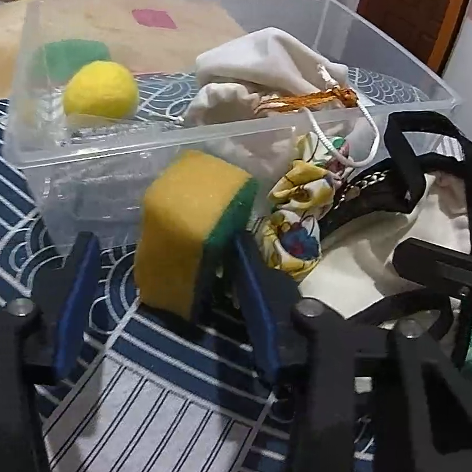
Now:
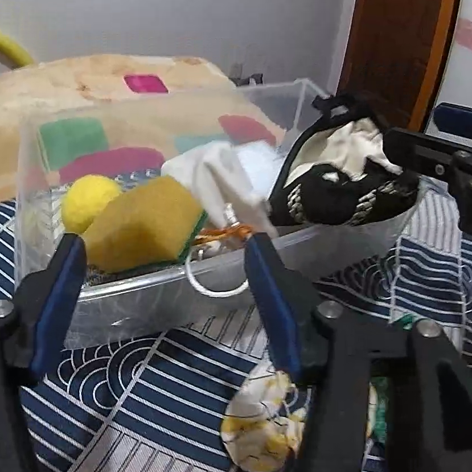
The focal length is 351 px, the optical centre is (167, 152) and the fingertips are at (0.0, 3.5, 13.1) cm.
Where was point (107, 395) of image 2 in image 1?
[106, 316]
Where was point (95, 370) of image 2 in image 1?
[94, 282]
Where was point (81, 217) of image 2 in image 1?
[87, 101]
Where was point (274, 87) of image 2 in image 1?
[296, 0]
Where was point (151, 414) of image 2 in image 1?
[160, 342]
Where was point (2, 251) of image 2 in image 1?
out of view
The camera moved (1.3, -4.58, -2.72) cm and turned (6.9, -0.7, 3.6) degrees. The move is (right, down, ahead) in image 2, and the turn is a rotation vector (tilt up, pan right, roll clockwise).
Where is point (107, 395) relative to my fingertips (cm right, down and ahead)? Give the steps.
Match in image 1: (106, 316)
Lens distortion: too large to triangulate
Estimated depth ≈ 16.0 cm
Right of the camera ≈ -3.3 cm
Down from the camera ≈ 13.7 cm
Offset = (right, down, depth) − fingertips = (-3.3, 13.7, 16.0) − (0.0, 3.5, 13.1) = (-3.3, 10.2, 2.9) cm
Between the fingers? no
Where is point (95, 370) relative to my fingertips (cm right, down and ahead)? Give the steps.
Match in image 1: (94, 282)
Lens distortion: too large to triangulate
Estimated depth ≈ 17.1 cm
Right of the camera ≈ -4.1 cm
Down from the camera ≈ 12.6 cm
Offset = (right, down, depth) − fingertips = (-4.1, 12.6, 17.1) − (0.0, 3.5, 13.1) = (-4.1, 9.1, 4.0) cm
Between the fingers? no
